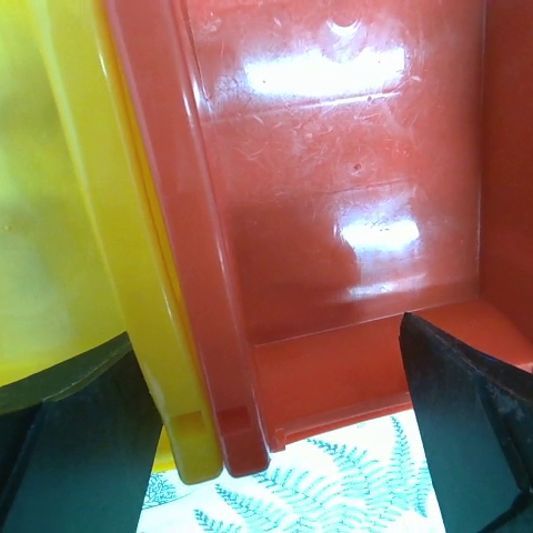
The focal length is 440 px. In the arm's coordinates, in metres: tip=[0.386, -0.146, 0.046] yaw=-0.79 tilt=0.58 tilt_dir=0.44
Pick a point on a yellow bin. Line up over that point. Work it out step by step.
Yellow bin: pixel (60, 265)
Where the gripper would land: (279, 299)
Gap right in the picture ~ -0.077 m
Gap up in the picture ~ 0.017 m
Picture right, in the arm's axes = (cos(yaw), sin(yaw)) = (cos(-0.79), sin(-0.79)) = (0.704, -0.710)
Picture up, in the arm's axes = (-sin(yaw), cos(yaw)) = (0.710, 0.704)
Move = gap right * picture right + gap up * picture up = -0.077 * (0.704, -0.710) + 0.017 * (0.710, 0.704) = (-0.042, 0.067) m
Target = tip + move = (0.386, -0.146) + (-0.042, 0.067) = (0.344, -0.079) m
Distance to move = sqrt((-0.042)**2 + 0.067**2) = 0.079 m
Lined up before the move (within 0.02 m)? 0.079 >= 0.02, so no
